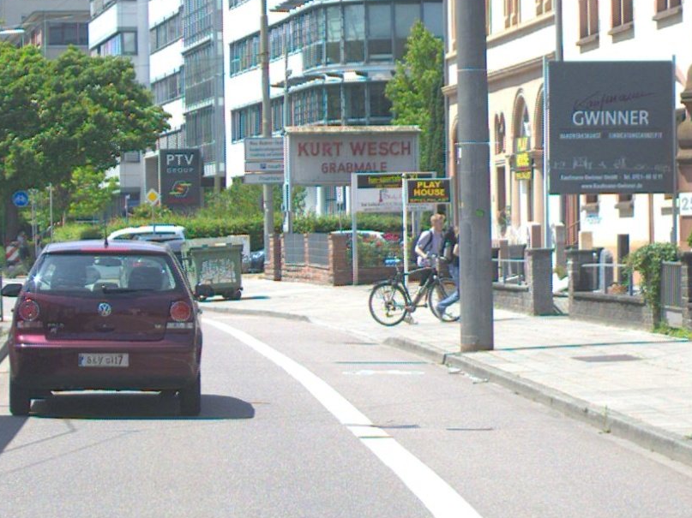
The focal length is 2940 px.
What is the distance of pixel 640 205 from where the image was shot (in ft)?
185

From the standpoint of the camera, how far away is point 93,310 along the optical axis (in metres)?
23.6

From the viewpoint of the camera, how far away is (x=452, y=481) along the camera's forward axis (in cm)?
1844

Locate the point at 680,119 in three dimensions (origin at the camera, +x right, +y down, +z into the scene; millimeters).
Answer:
(5565, -2305, 49094)

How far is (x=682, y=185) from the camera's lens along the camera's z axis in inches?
1932

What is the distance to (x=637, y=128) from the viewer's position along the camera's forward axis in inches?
1928

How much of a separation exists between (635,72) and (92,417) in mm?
25417

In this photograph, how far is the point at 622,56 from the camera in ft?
189

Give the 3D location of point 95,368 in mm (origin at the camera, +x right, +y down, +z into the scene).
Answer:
(-1978, 861, 23158)

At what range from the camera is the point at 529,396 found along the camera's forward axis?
28087 mm

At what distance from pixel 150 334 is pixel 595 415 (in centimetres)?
403

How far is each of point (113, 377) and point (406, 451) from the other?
3442 millimetres

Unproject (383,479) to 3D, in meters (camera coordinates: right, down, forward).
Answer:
(0.24, 1.40, 18.79)

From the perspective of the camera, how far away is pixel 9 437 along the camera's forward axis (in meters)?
22.3

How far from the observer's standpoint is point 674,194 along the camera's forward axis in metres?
49.1
